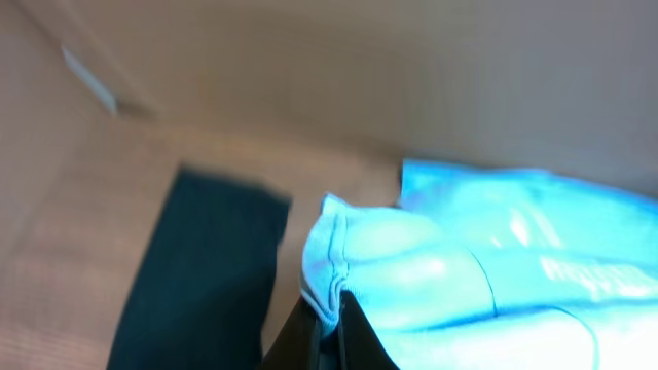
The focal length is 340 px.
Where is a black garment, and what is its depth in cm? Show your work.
Pixel: (195, 309)
Edges: (141, 268), (268, 300)
Size in the image = √((268 - 141)² + (300 - 268)²) = 131 px
Actual size ≈ 19.8 cm
Distance from the camera = focal length × actual size / size in the image = 340 × 19.8 / 131 = 51.4 cm
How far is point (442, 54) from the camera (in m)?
0.349
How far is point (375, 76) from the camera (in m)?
0.400
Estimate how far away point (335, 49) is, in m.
0.371
